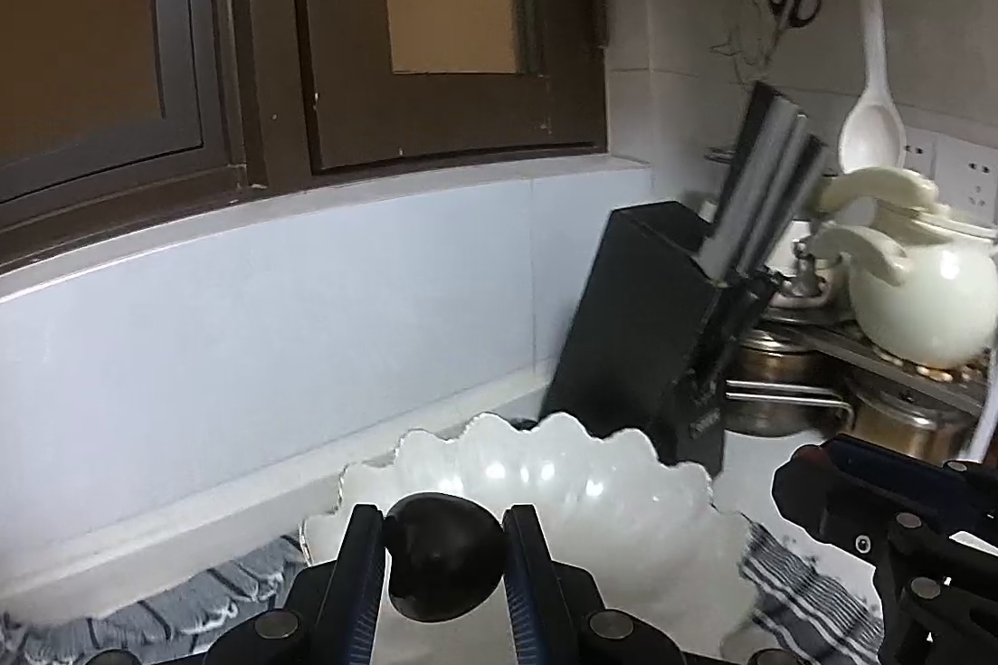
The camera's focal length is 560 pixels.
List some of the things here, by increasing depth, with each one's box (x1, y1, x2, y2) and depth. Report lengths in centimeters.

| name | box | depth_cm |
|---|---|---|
| kitchen knife | [711, 81, 776, 232] | 24.9 |
| kitchen knife | [743, 133, 829, 273] | 29.3 |
| kitchen knife | [697, 84, 800, 283] | 29.9 |
| kitchen knife | [732, 113, 809, 278] | 32.2 |
| kitchen knife | [693, 271, 784, 385] | 32.5 |
| black knife block | [541, 201, 724, 475] | 38.3 |
| stainless steel pot | [724, 329, 853, 437] | 45.8 |

